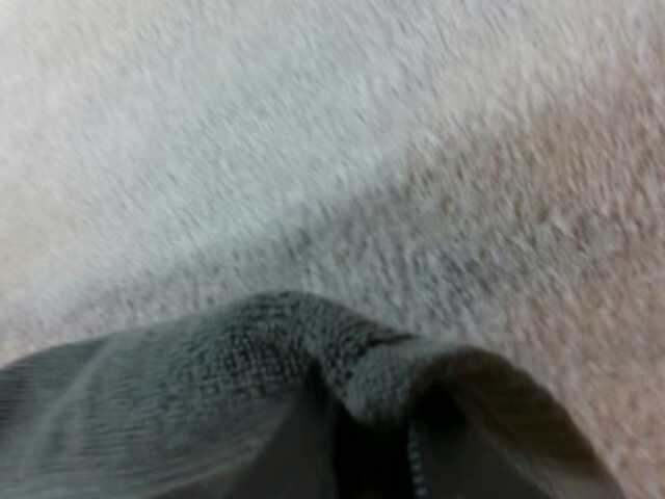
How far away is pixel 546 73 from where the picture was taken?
18.7cm

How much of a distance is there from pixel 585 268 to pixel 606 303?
11 millimetres

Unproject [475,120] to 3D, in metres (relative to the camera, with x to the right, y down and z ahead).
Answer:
(0.042, -0.043, 0.198)

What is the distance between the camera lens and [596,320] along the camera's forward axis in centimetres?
18.1

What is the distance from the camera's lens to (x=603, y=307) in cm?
18.0

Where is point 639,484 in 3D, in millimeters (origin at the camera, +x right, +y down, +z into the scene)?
(83, 62, 176)

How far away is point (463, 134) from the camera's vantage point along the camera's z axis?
7.89 inches

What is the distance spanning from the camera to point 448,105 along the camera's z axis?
0.203 meters

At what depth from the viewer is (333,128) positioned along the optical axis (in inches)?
8.92

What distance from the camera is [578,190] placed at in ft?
0.598

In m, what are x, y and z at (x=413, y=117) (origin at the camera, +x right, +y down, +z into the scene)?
(0.024, -0.047, 0.210)

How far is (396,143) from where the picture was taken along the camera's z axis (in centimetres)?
21.3

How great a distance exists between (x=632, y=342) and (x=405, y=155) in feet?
0.294

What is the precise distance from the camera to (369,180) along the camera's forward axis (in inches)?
8.63
